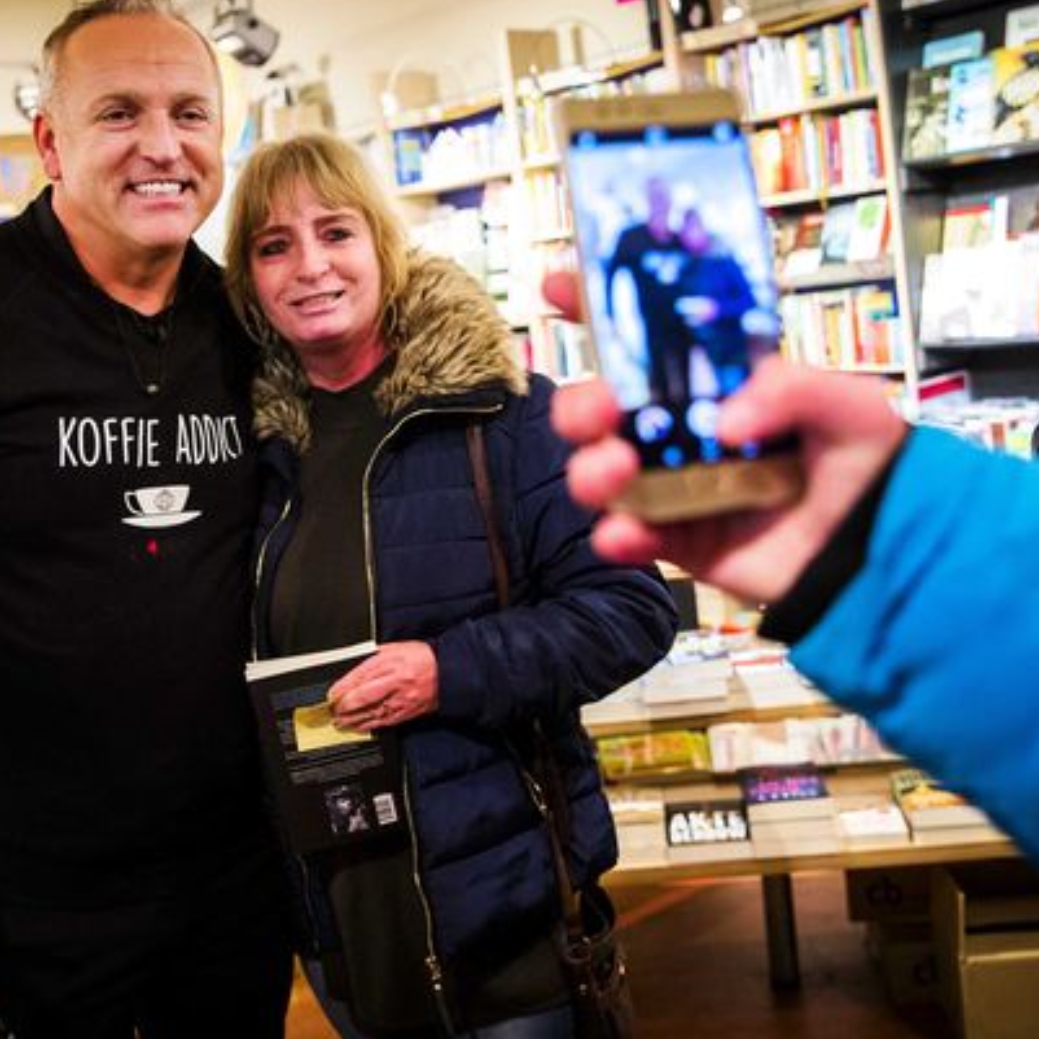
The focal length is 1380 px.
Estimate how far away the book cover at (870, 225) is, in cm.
497.7
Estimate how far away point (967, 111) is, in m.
4.49
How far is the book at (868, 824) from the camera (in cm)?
289.3
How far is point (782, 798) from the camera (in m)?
2.96
